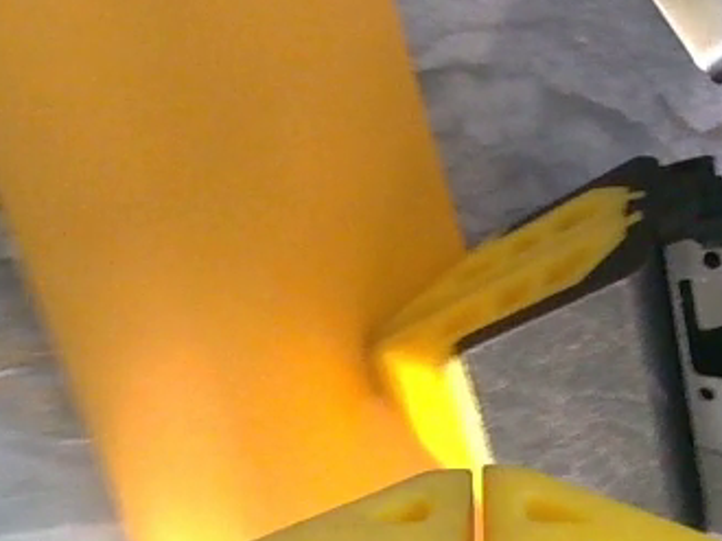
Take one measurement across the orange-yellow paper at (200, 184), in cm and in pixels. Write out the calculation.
Real span ≈ 8.3 cm
Edges: (20, 245), (422, 111)
Span in the image = √((422 − 20)² + (245 − 111)²) = 424 px
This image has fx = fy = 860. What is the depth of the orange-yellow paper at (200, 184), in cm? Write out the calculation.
Depth = focal length × real span / span in the image = 860 × 8.3 / 424 = 16.8 cm
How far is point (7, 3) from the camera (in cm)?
13.8
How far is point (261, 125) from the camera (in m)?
0.165
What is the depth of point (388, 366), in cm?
17.2
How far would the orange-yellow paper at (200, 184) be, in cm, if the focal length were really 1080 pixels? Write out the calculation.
Depth = focal length × real span / span in the image = 1080 × 8.3 / 424 = 21.1 cm
